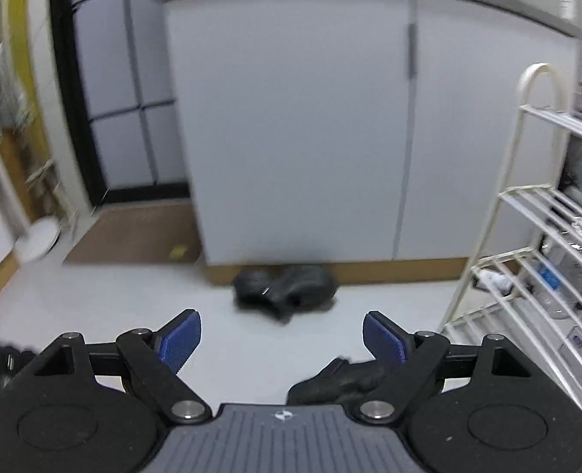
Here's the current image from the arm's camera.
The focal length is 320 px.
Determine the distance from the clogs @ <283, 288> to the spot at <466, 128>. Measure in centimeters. 55.6
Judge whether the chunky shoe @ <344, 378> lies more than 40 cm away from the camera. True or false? true
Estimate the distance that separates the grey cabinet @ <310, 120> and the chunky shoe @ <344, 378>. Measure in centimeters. 49.4
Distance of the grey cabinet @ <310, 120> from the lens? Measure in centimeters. 61.3
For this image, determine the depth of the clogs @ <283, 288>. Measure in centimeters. 74.8
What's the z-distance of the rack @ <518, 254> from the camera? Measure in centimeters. 60.2
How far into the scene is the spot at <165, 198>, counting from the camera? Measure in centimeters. 129.5
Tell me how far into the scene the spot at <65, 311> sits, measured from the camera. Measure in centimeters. 79.5
